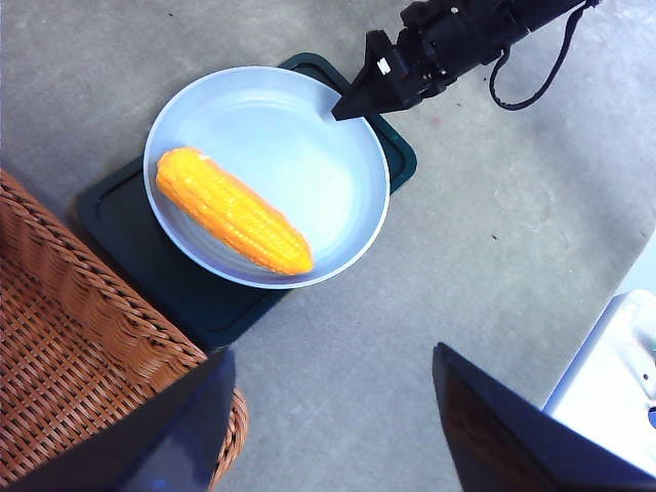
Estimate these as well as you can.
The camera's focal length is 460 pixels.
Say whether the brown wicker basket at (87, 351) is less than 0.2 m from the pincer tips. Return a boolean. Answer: False
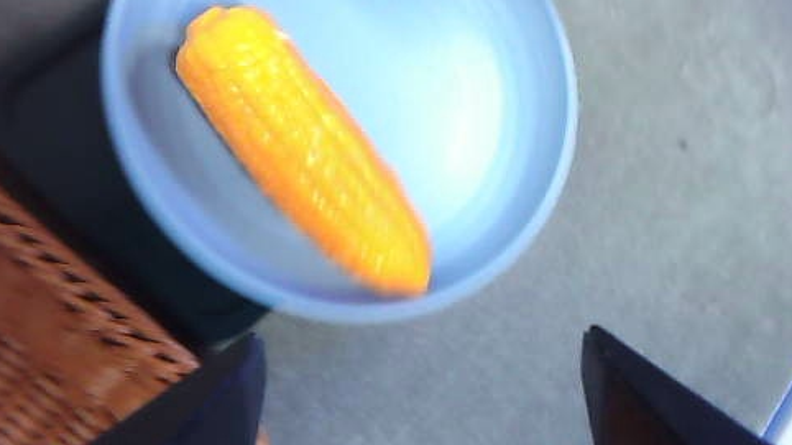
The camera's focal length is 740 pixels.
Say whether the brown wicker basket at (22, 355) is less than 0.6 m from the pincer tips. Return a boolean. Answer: True
